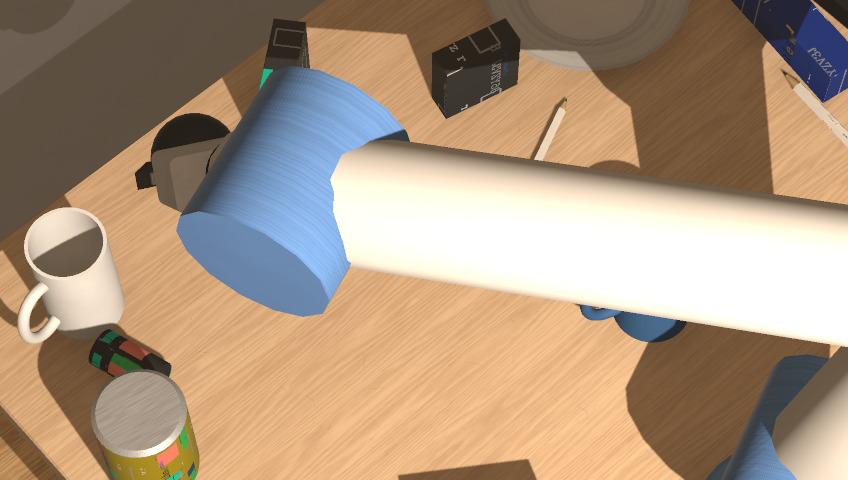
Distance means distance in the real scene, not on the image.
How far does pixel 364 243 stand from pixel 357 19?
25.55 inches

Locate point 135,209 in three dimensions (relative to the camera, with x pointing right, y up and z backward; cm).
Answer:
(-25.1, 2.6, -180.7)

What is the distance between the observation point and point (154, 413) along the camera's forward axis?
1.598 meters

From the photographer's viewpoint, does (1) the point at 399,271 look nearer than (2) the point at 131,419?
Yes

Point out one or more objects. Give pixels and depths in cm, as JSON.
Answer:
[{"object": "box", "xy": [475, 68], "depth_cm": 180.1}, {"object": "can", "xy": [145, 428], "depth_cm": 159.2}]

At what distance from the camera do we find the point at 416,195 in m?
1.269

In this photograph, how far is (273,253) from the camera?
50.18 inches

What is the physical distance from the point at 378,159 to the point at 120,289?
20.37 inches

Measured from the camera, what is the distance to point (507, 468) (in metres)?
1.694

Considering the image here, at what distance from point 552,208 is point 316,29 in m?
0.690

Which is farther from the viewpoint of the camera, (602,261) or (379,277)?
(379,277)

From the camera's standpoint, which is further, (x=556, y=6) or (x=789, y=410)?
(x=556, y=6)

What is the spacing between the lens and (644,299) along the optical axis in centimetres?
124.9

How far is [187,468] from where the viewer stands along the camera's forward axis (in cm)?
165.3

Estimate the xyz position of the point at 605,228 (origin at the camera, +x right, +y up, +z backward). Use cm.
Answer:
(10.8, 0.7, -124.0)

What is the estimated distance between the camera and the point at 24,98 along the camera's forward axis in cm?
215.6

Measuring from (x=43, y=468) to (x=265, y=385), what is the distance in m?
0.753

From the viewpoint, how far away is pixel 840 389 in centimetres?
134.5
